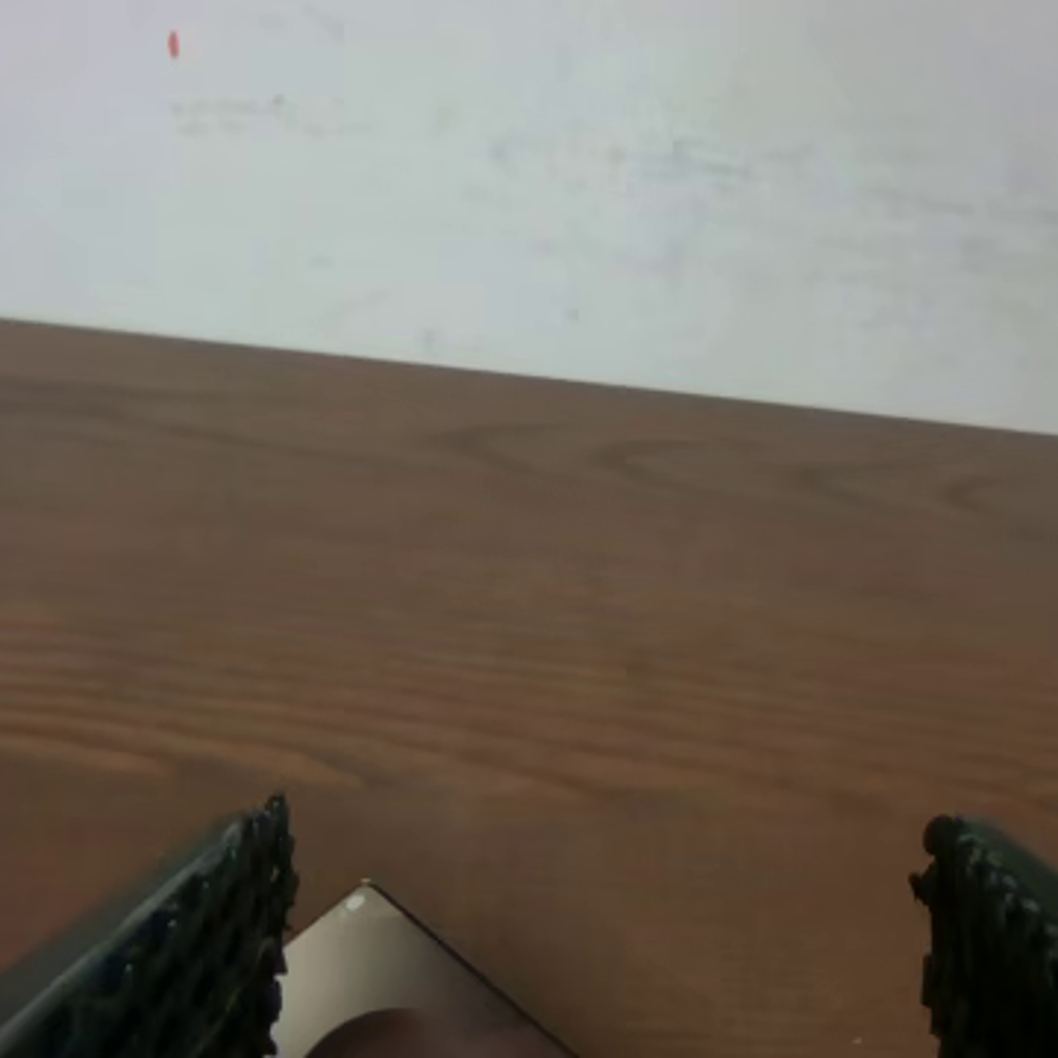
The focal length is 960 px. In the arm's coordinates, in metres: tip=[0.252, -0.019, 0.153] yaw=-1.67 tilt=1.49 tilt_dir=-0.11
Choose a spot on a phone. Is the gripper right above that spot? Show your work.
Phone: pixel (392, 977)
Spot straight below the gripper: below the picture
Gap right in the picture: about -0.039 m
Gap up in the picture: about 0.087 m
Picture right, in the arm's axes = (cos(yaw), sin(yaw)) = (cos(-1.67), sin(-1.67)) = (-0.099, -0.995)
Picture up, in the arm's axes = (-sin(yaw), cos(yaw)) = (0.995, -0.099)
Move = gap right * picture right + gap up * picture up = -0.039 * (-0.099, -0.995) + 0.087 * (0.995, -0.099) = (0.090, 0.030) m
Goal = tip + move = (0.252, -0.019) + (0.090, 0.030) = (0.342, 0.011) m
Distance to move = sqrt(0.090^2 + 0.030^2) = 0.095 m
Lined up (within 0.02 m)? 0.095 >= 0.02, so no
